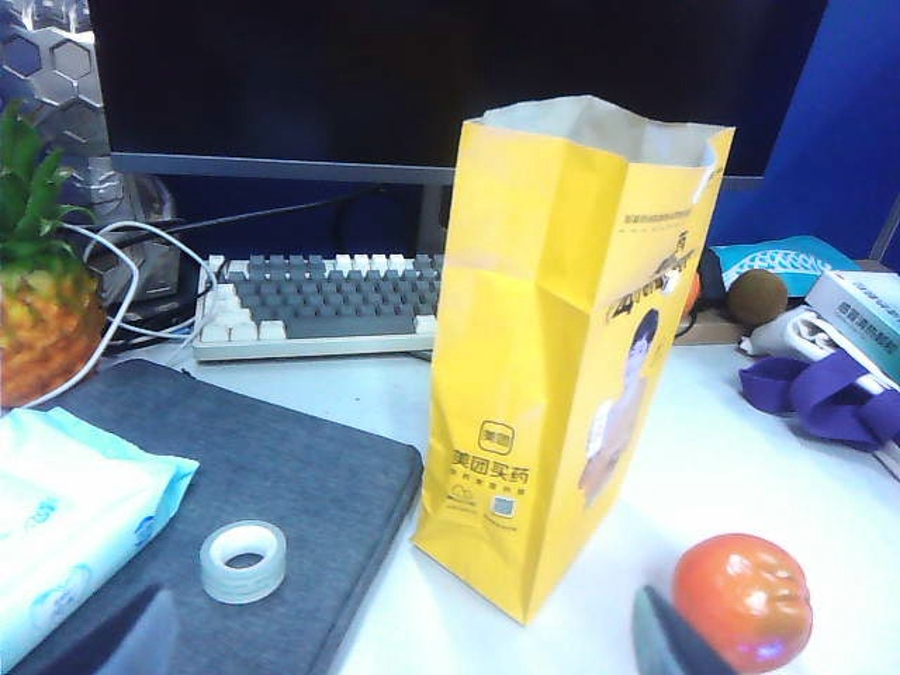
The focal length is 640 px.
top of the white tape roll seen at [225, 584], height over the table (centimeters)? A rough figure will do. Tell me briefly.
It reaches 4 centimeters.

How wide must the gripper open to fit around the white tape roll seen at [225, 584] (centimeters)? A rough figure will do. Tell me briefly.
Something like 5 centimeters.

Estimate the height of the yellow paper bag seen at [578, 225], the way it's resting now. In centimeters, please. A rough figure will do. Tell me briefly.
It stands 28 centimeters high.

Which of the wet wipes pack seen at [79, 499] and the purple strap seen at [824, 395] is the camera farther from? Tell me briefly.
The more distant is the purple strap.

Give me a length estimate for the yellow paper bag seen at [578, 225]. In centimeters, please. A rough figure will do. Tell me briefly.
31 centimeters or so.

